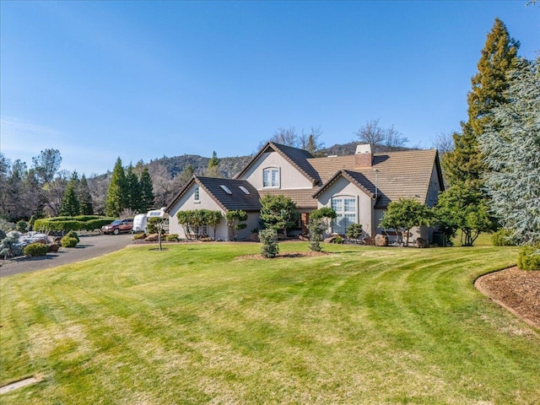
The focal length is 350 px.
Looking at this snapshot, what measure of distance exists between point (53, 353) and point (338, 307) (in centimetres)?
668

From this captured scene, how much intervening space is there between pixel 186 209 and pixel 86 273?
1250 centimetres

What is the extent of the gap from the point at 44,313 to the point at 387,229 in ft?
64.1

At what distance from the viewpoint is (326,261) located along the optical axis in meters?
15.1

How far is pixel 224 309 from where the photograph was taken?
923 centimetres

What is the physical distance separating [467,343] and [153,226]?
29894 mm

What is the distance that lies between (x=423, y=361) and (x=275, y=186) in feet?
85.5

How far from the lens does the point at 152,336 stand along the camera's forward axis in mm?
7953

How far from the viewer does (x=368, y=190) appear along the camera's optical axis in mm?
24484

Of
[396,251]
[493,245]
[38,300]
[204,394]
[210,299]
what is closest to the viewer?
[204,394]

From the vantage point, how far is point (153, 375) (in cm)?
622

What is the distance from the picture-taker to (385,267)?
13.3 metres

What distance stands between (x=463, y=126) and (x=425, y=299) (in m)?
27.1

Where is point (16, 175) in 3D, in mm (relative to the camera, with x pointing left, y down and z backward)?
(50583, -5471, -69125)

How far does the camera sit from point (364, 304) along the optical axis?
8.88 m

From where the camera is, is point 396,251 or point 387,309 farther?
point 396,251

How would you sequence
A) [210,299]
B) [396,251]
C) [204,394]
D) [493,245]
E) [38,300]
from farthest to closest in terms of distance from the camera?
[493,245]
[396,251]
[38,300]
[210,299]
[204,394]

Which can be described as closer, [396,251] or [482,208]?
[396,251]

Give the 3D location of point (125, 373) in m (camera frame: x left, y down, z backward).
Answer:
(2.69, 3.18, -6.45)

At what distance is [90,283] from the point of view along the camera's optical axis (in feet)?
48.5

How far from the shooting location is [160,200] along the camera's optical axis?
238ft

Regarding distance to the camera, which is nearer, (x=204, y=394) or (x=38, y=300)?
(x=204, y=394)

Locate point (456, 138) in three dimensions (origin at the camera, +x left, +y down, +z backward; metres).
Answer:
(-16.61, -5.69, -30.94)
